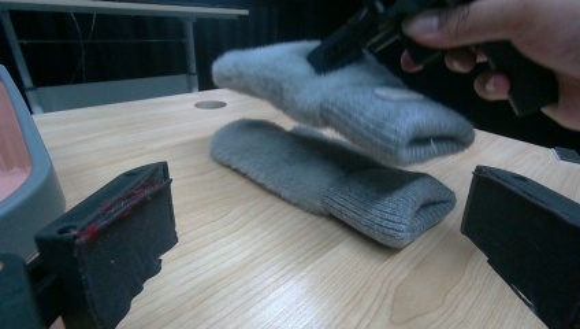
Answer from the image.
Can you tell how far pixel 233,80 is from the camera?

approximately 25.7 cm

does the fluffy grey mitten located at 356,96 sit closer to the lens than pixel 283,155 does
True or false?

true

Pixel 230,56 or pixel 47,292: which one is nearer the camera?

pixel 47,292

I'd like to know the distance between pixel 541,292 and the fluffy grey mitten located at 356,96.

approximately 14.0 cm

What is the distance between pixel 283,155 and pixel 233,80, measured point to point?

approximately 7.8 cm

